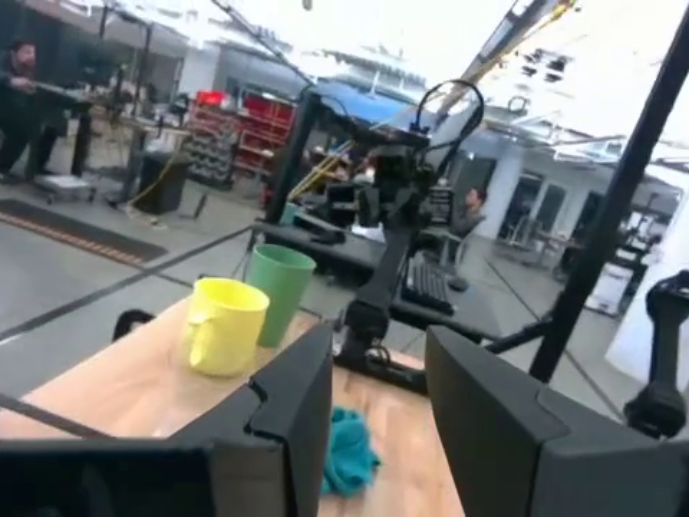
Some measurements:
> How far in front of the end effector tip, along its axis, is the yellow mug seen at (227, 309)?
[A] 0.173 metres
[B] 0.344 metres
B
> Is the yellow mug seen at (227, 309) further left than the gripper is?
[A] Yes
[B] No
A
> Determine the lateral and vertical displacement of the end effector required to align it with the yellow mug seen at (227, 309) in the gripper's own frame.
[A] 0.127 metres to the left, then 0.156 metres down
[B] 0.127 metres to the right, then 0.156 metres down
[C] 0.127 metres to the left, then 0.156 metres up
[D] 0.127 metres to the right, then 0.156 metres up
A
